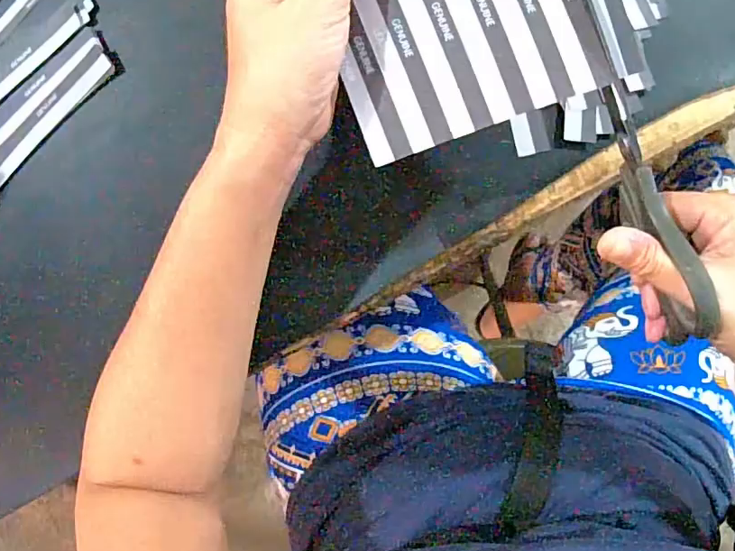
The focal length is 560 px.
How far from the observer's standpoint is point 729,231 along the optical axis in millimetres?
218

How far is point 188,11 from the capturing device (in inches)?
11.08

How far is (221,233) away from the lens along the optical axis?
230 millimetres

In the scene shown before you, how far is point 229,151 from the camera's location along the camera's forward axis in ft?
0.727

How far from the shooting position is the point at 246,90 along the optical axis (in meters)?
0.215

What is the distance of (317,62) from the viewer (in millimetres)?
211

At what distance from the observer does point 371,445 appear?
37.8 cm
